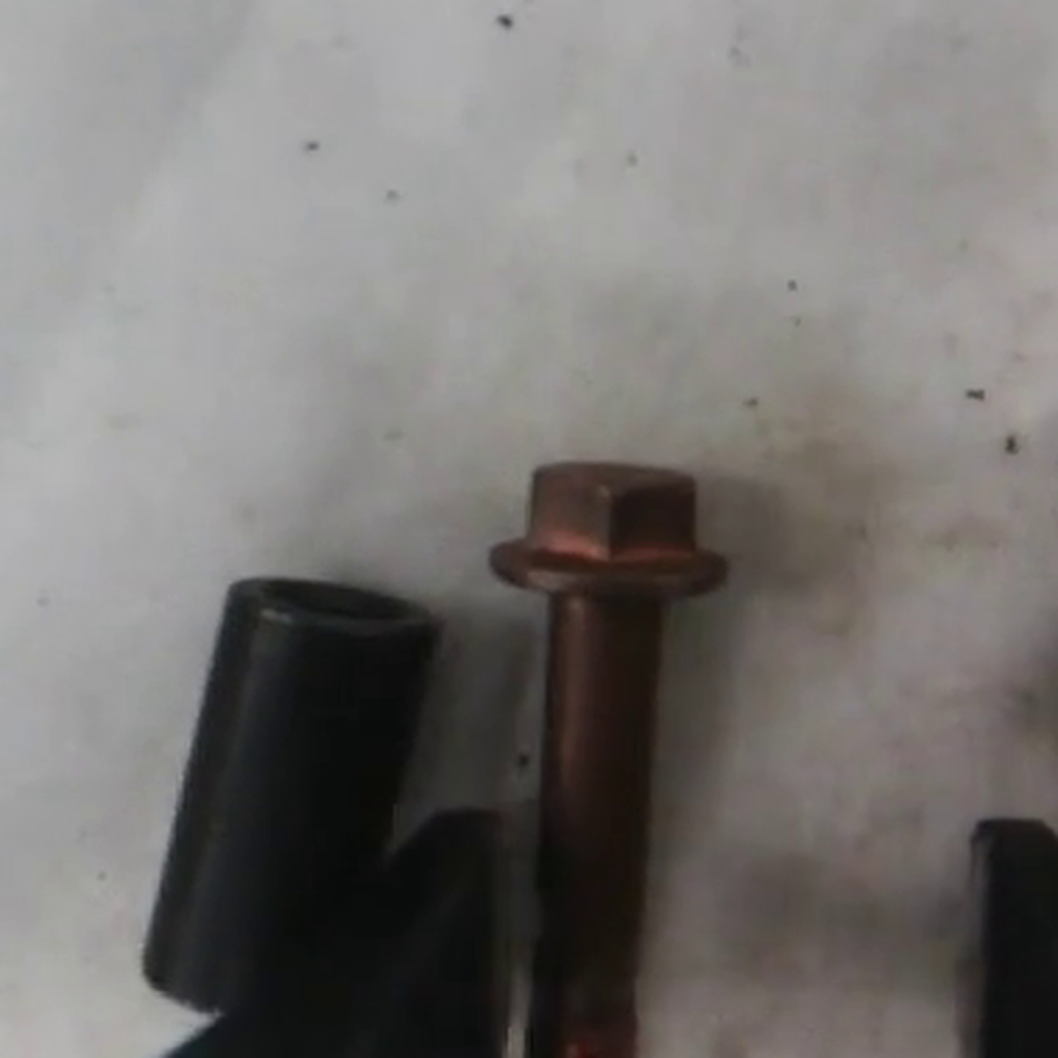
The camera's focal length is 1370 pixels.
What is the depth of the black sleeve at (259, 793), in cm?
11.0
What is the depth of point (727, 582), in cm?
12.3
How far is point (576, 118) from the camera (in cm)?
12.0
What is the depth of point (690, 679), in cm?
12.4
